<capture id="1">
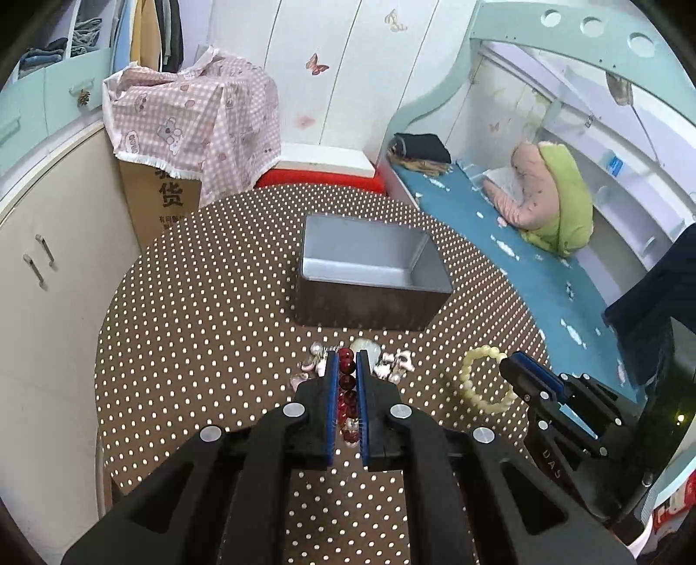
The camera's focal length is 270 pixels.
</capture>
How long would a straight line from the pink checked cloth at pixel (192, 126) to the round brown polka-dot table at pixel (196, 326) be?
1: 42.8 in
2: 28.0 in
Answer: 2
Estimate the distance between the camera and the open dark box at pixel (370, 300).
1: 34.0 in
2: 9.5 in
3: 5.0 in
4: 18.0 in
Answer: 2
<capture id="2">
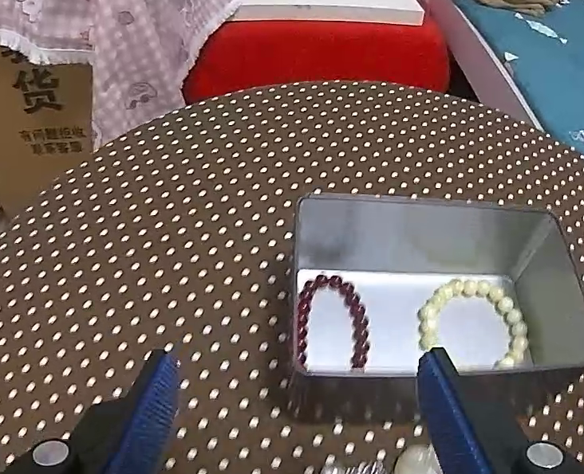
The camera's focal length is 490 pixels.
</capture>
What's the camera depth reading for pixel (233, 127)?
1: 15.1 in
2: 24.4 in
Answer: 1
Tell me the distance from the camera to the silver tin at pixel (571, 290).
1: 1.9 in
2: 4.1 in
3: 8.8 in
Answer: 3
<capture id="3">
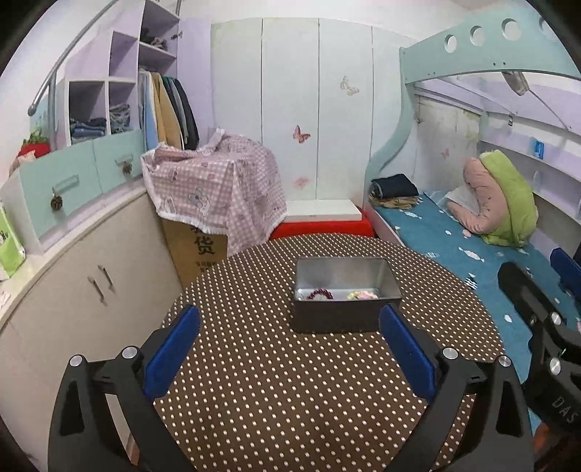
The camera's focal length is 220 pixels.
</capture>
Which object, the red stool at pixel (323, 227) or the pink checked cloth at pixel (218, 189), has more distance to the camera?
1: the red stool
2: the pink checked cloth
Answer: 1
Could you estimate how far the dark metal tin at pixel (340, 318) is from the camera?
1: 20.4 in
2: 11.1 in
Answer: 2
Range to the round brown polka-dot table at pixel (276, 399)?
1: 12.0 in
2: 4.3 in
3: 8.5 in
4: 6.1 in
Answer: 3
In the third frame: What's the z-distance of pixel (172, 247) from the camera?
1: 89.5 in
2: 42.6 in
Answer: 2
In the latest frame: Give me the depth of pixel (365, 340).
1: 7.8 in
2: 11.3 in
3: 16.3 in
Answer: 2
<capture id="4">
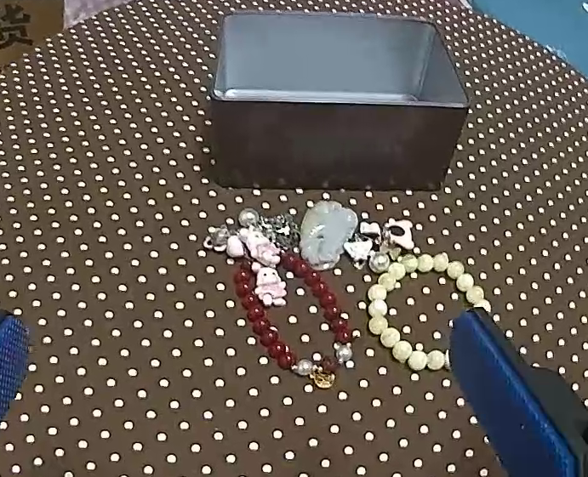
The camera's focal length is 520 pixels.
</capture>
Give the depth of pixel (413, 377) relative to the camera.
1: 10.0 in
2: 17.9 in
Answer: 1
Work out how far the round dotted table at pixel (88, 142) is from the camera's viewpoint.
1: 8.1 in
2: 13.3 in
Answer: 2
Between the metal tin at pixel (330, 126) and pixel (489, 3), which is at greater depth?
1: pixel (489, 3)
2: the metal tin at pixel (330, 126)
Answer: 1
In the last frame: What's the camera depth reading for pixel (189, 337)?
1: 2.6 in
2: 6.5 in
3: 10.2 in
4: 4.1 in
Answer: 3
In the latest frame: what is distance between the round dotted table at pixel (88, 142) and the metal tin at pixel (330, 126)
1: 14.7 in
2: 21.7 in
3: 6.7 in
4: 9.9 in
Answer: 3
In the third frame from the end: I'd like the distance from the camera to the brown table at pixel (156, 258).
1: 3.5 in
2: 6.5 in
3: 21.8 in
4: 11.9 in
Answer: 4
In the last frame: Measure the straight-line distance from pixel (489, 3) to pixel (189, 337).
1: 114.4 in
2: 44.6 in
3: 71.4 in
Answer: 2
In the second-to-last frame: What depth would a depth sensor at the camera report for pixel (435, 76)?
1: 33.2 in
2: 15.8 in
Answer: 1
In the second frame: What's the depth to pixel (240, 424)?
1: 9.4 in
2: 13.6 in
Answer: 1
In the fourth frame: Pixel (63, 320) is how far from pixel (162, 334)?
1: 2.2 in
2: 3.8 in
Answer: 1
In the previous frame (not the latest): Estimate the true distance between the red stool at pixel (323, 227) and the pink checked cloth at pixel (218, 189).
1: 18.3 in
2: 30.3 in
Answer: 2
